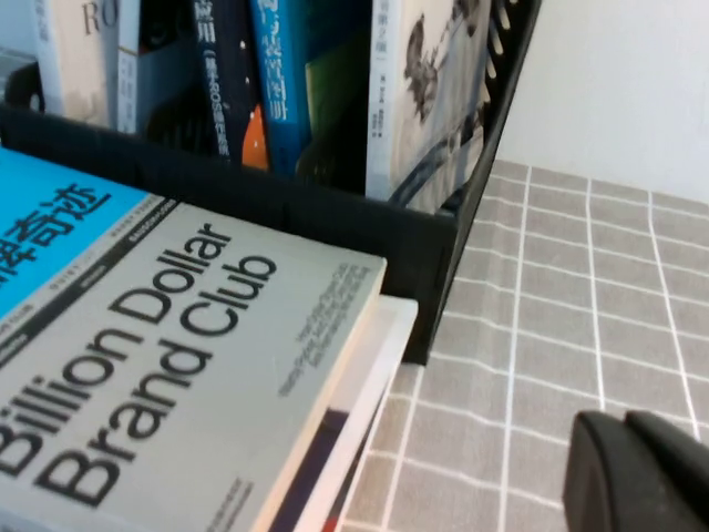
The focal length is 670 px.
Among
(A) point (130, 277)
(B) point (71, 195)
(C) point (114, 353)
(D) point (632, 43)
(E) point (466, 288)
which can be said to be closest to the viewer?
(C) point (114, 353)

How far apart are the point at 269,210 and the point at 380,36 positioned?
4.02 inches

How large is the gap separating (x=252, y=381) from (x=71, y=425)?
6.2cm

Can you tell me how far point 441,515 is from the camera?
293 mm

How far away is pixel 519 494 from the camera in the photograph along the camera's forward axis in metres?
0.308

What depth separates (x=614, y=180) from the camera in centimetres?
57.2

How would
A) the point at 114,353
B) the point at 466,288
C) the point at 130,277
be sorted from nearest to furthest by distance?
the point at 114,353
the point at 130,277
the point at 466,288

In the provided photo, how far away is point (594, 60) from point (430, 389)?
0.313 meters

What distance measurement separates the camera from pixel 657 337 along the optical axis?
42.0cm

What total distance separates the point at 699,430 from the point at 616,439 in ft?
0.989

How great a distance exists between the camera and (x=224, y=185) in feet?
1.093

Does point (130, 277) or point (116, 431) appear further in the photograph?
point (130, 277)

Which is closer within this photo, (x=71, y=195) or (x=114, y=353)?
(x=114, y=353)

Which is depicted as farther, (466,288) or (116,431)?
(466,288)

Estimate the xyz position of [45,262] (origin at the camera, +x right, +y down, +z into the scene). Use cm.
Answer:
(-13.1, -0.9, 29.0)

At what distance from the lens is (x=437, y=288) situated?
13.02 inches

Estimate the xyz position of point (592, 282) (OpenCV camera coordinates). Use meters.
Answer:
(0.163, 0.000, 0.458)

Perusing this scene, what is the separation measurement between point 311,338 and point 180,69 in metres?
0.228

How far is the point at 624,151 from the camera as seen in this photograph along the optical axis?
0.554 meters

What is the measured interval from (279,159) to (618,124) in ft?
0.995

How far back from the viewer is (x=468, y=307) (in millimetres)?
416

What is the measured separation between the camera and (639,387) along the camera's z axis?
0.380 meters

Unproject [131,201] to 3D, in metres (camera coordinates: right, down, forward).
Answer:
(-0.108, -0.040, 0.333)
